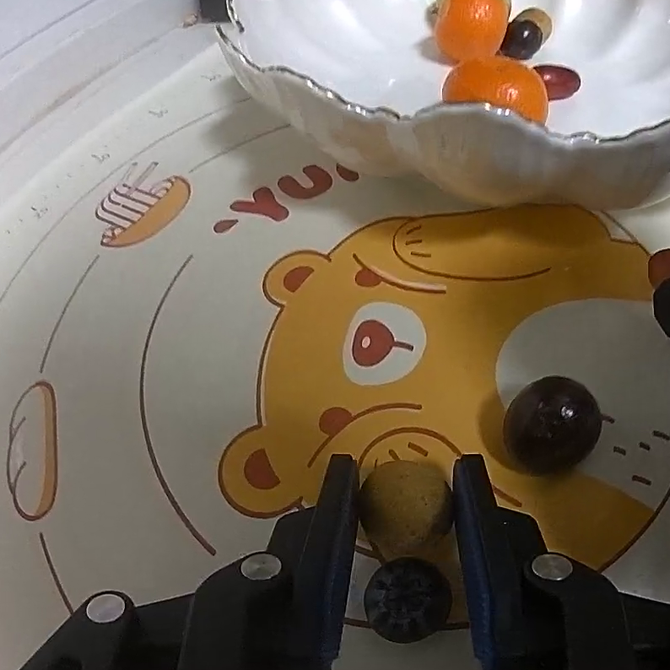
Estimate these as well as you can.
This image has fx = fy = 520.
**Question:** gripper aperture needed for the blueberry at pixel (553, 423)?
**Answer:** Approximately 2.7 centimetres.

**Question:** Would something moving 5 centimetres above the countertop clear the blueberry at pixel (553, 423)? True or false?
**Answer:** True

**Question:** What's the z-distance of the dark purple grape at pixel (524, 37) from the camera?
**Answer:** It's 26.4 centimetres away.

